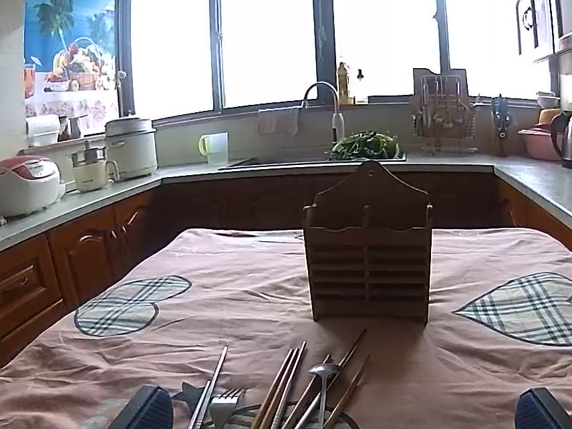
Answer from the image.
**Placing a thin print of this photo face up on a lightbox and looking down, which side would the rice cooker appear on: left or right? Return JSON.**
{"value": "left"}

**Splitting the photo down the middle, which half would be wrong to throw away if the rice cooker is needed, right or left? Return JSON.**
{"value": "left"}

